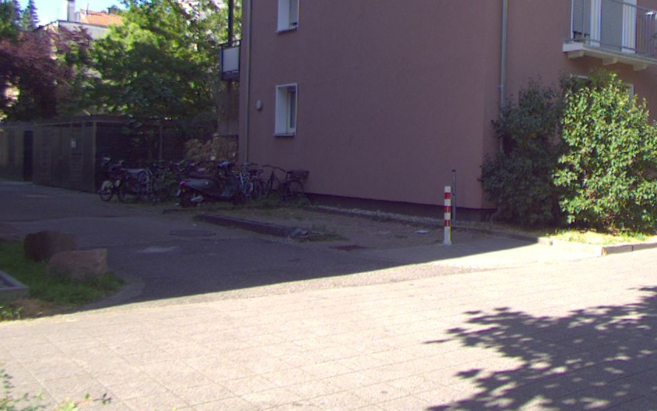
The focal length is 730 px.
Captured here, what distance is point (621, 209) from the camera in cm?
1270

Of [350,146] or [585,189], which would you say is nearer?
[585,189]

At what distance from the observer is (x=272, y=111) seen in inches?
818

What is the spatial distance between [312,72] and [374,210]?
173 inches

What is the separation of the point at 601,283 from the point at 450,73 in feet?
24.0

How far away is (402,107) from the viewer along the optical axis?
16.0m

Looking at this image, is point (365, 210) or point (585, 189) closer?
point (585, 189)

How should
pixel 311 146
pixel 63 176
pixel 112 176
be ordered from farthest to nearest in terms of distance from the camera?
pixel 63 176 > pixel 112 176 > pixel 311 146

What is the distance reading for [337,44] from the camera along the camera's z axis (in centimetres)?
1806

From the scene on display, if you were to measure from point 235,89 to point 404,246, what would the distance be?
1310 centimetres

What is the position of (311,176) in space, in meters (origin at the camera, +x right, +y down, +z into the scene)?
(-0.40, -0.71, 19.15)

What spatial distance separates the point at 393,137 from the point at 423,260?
21.6 ft

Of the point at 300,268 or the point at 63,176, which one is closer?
the point at 300,268

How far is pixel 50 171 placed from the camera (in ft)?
93.6

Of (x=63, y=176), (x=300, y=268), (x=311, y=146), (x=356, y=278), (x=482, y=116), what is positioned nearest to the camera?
(x=356, y=278)

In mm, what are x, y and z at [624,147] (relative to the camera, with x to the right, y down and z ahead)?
(5058, -935, 12020)

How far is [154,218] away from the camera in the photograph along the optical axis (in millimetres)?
15878

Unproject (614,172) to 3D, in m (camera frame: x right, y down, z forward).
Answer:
(4.89, -0.52, 12.04)

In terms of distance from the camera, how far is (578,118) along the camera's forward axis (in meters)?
12.4

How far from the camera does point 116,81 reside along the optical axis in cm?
3048

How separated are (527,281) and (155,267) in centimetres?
455

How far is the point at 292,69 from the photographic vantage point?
19817 millimetres

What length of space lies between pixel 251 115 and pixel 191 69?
6.85m
